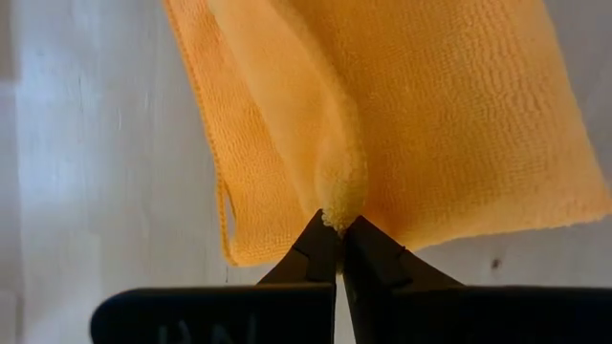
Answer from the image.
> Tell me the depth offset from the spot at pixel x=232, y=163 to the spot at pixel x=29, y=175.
8.1 centimetres
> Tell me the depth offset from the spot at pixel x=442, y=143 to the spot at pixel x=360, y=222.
-2.3 centimetres
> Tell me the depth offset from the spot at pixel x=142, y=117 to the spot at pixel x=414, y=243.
-5.9 centimetres
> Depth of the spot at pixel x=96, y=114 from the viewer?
19.7 centimetres
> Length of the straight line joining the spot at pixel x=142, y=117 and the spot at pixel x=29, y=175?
13.0 centimetres
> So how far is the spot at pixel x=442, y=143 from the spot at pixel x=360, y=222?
4.9 centimetres
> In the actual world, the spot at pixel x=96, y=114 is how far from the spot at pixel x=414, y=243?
20.5 centimetres
